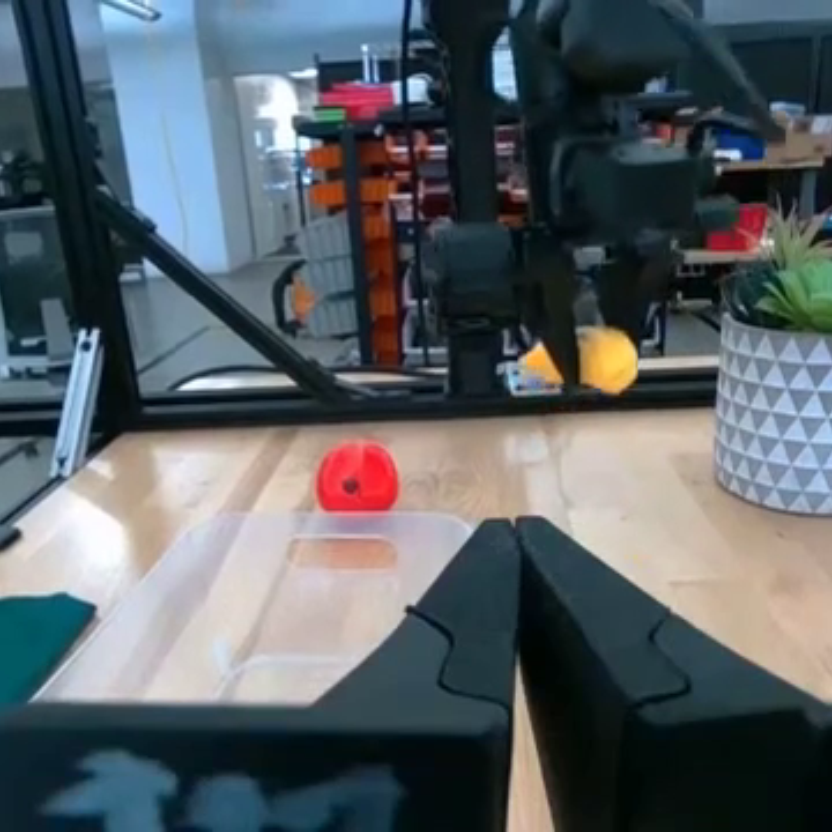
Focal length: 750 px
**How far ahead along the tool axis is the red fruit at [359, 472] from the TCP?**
About 383 millimeters along the axis.

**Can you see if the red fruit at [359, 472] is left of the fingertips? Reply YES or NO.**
YES

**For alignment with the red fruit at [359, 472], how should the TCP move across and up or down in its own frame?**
Move 66 millimeters to the left and 164 millimeters down.

